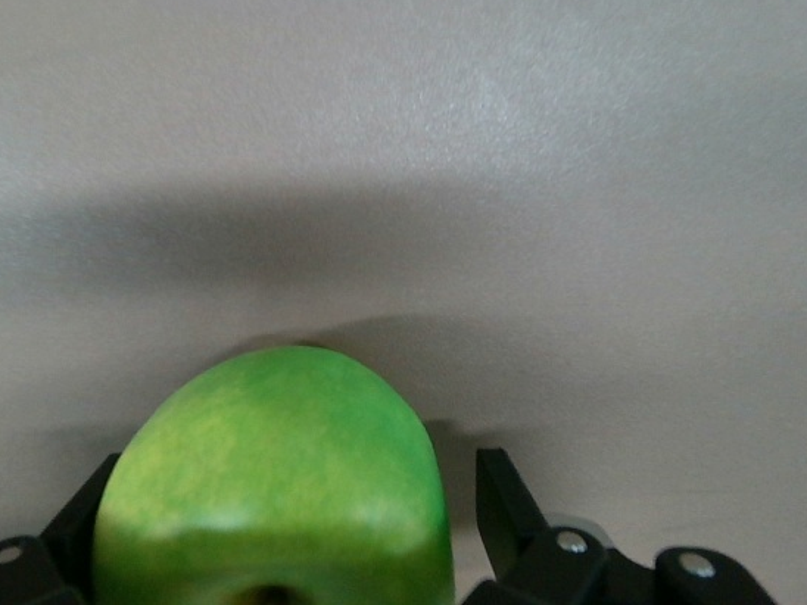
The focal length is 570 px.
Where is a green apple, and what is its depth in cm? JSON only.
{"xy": [279, 483], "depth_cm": 10.7}
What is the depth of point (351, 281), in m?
0.161
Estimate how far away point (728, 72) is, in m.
0.148
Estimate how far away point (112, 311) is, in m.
0.166
